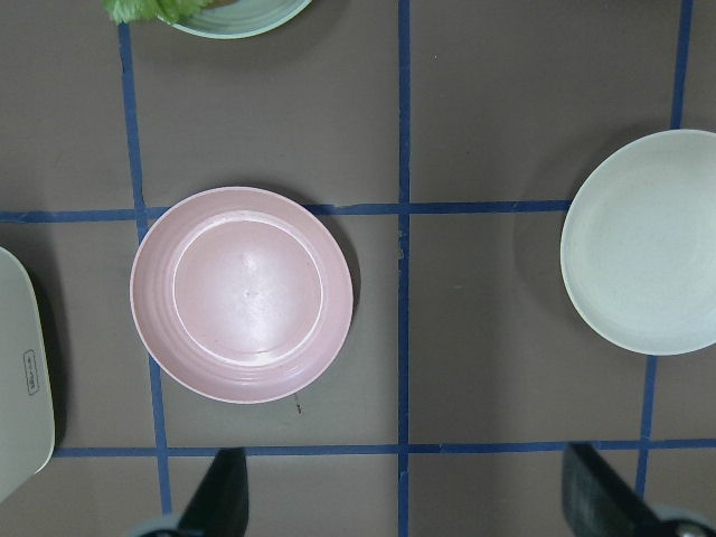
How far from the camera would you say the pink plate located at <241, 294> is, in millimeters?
493 millimeters.
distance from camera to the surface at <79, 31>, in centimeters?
45 centimeters.
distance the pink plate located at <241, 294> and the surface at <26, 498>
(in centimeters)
32 centimeters.
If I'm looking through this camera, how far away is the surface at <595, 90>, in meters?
0.46 meters.
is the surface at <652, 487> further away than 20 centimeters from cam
Yep.
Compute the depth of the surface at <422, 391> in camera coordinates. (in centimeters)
51 centimeters.
